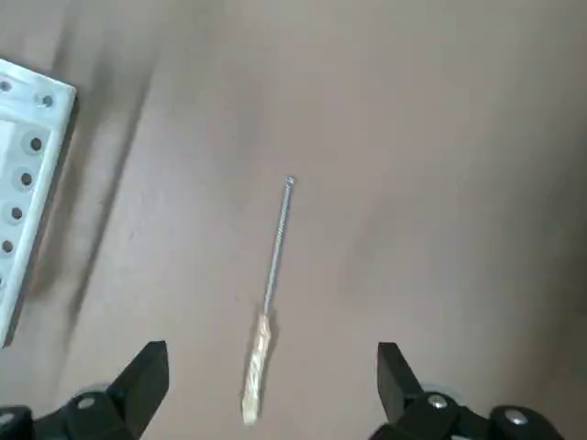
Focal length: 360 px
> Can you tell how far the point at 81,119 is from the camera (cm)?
Approximately 25.7 cm.
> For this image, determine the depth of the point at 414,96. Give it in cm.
Depth: 24.9 cm.
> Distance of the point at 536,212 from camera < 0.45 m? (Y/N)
Y
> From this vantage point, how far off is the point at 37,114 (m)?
I'd estimate 0.244 m.
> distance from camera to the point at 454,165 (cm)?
25.3 cm, roughly.
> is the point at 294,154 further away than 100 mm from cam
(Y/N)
Y
